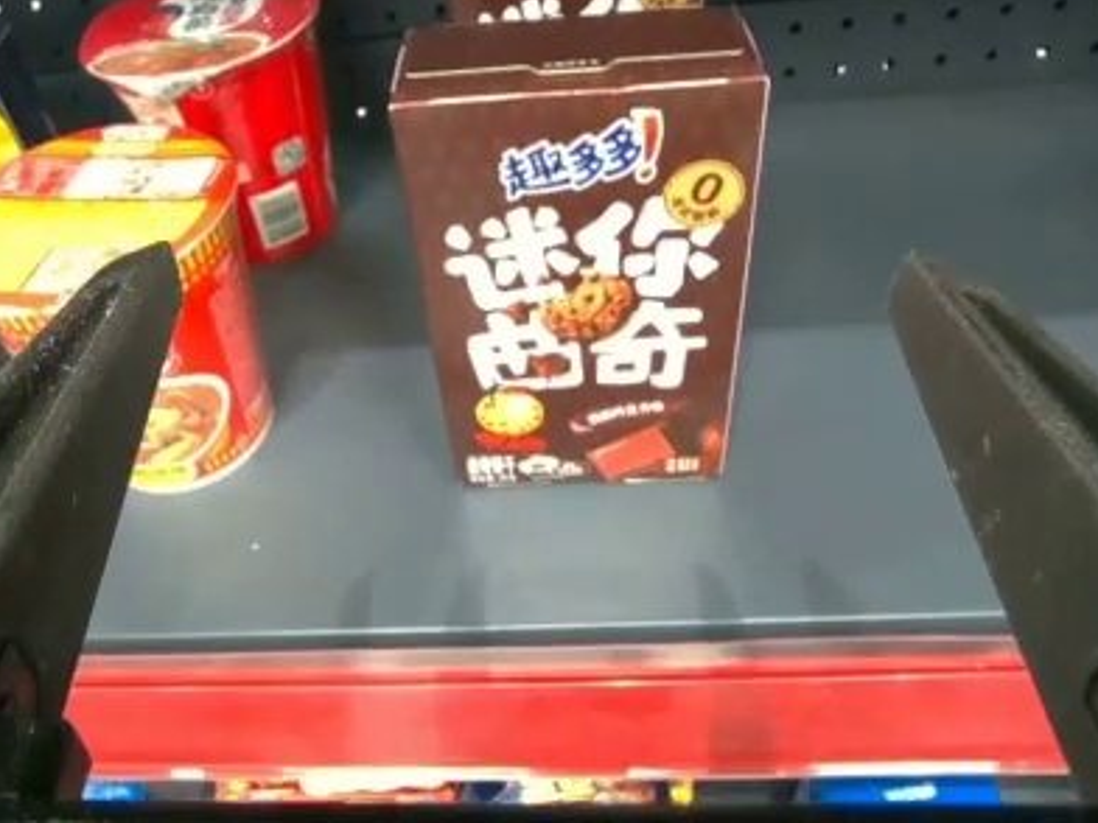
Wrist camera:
Input: I'm about to grab the boxes near (x=581, y=250). How wide is it? No need to be exact. Say it as you would aloud.
Output: Eighty-eight millimetres.
Input: Say the depth of the boxes near (x=581, y=250). No need to be exact. Say it as you would aloud.
Output: Two hundred forty-eight millimetres.
